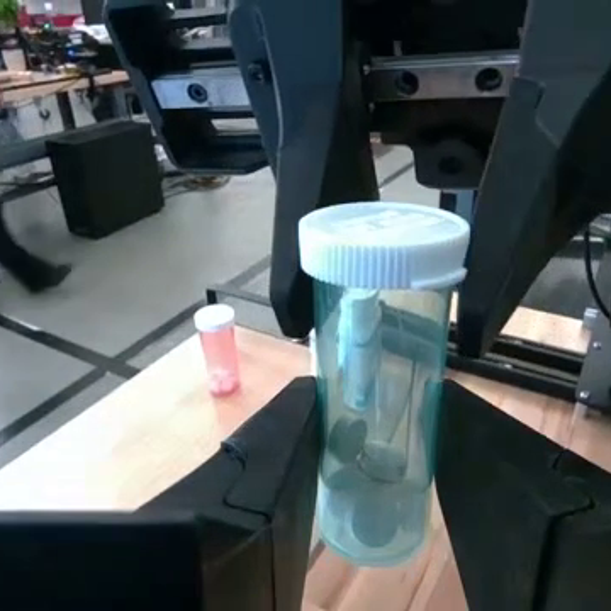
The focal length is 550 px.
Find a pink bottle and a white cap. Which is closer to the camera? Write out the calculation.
Pink bottle: pixel (214, 319), depth ≈ 36.9 cm
White cap: pixel (375, 245), depth ≈ 8.0 cm
Comparison: 8.0 < 36.9
Closer to the camera: white cap
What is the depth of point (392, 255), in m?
0.080
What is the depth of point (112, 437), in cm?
35.8
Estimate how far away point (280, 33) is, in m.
0.114
